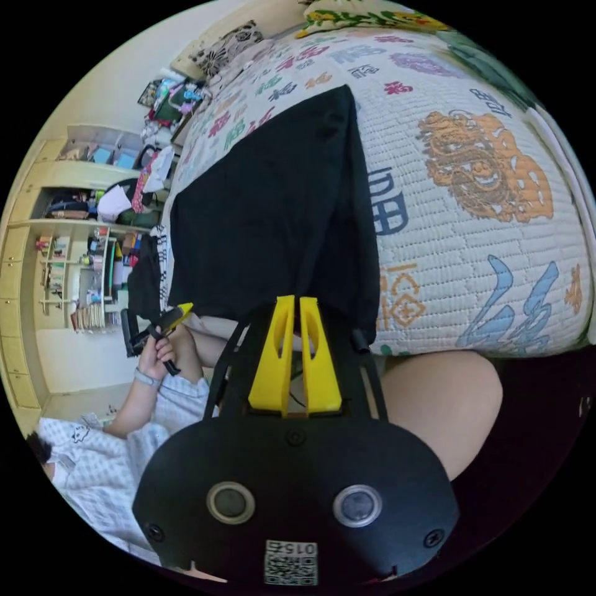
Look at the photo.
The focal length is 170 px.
Query: which one is more distant point [281, 218] or point [417, 338]
Result: point [281, 218]
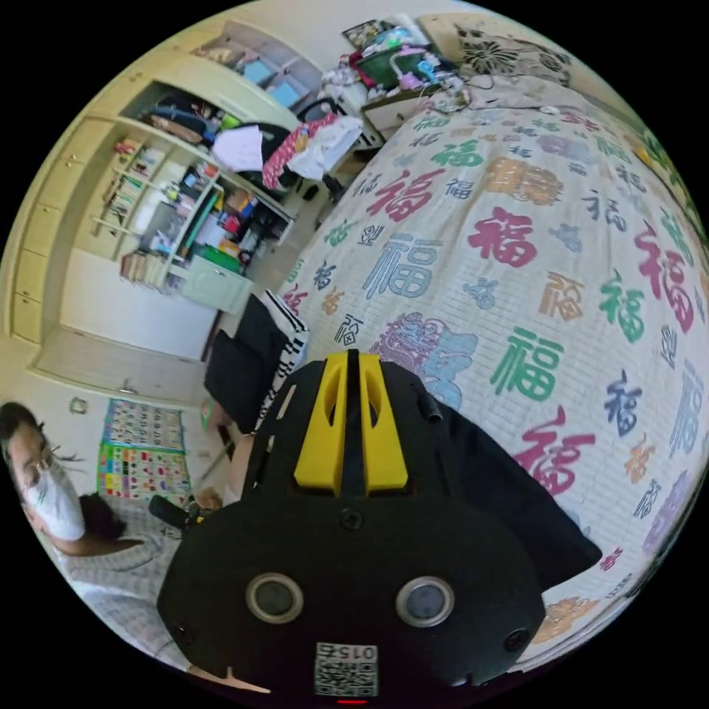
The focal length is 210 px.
Query: which one is more distant point [365, 328] or point [443, 304]
Result: point [365, 328]
